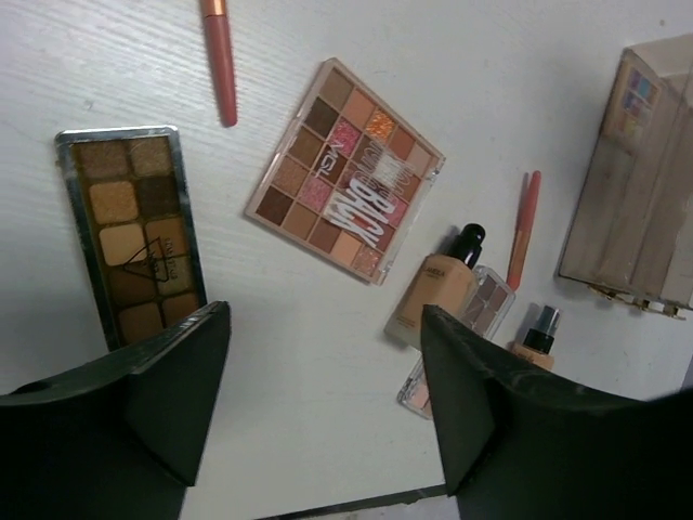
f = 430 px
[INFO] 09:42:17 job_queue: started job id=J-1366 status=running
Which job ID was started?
The job ID that was started is J-1366.
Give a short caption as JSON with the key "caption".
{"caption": "Gripper above makeup palettes and bottles on a white table"}
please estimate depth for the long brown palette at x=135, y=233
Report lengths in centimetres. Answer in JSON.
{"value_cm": 20.7}
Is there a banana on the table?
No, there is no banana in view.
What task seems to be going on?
Picking up or sorting makeup items
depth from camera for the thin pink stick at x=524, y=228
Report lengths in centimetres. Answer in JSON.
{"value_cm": 36.1}
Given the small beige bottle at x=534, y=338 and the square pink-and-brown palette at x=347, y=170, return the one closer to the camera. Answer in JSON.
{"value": "square pink-and-brown palette"}
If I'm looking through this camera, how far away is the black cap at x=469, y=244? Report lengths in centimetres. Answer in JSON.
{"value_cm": 30.8}
